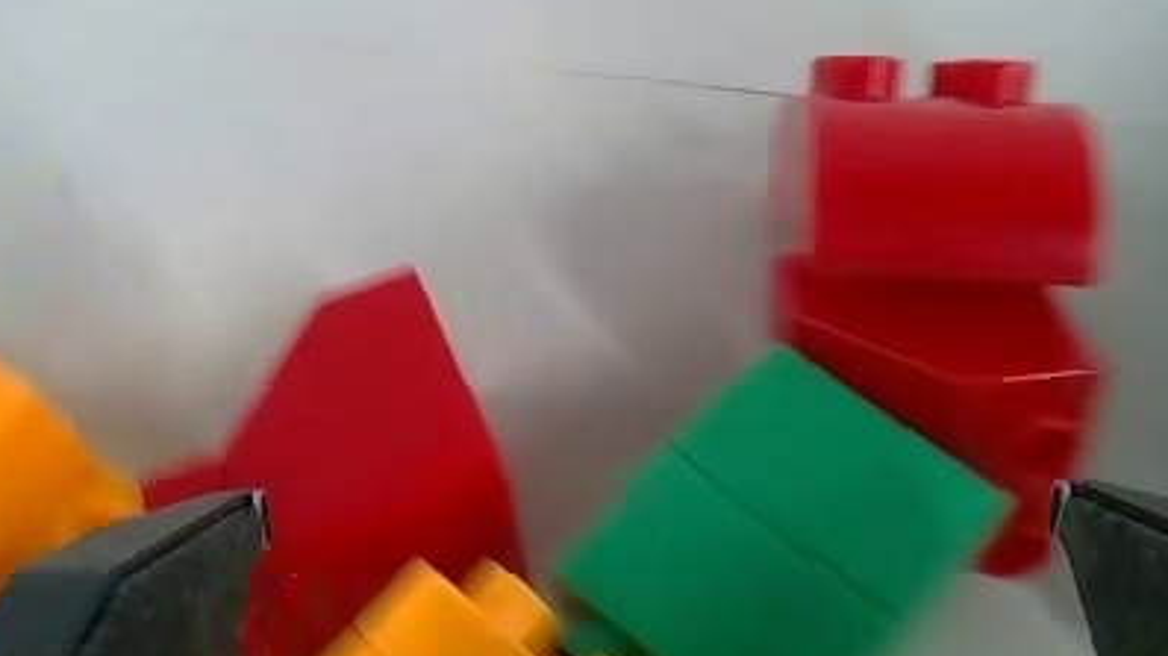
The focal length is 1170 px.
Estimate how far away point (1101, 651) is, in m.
0.10
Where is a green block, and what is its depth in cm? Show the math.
Location: (807, 454)
Edges: (723, 395), (962, 566)
Span in pixels = √((962 − 723)² + (566 − 395)²) = 294 px
Real span ≈ 3.0 cm
Distance = focal length × real span / span in pixels = 1170 × 3.0 / 294 = 11.9 cm
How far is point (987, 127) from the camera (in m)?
0.13
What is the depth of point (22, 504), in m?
0.12
